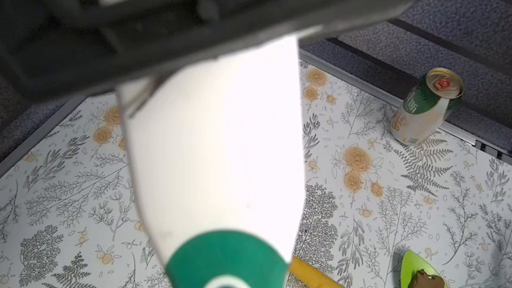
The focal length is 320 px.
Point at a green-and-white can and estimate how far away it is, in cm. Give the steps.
Location: (435, 98)
Opposite edges: (410, 91), (442, 121)
Span in the image = √((442 - 410)² + (121 - 91)²) = 44 px
Actual span ≈ 6.3 cm
Depth = focal length × actual span / span in the image = 320 × 6.3 / 44 = 45.8 cm
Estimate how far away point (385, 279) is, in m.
0.444
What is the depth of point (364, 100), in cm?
59.2
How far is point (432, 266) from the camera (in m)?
0.442
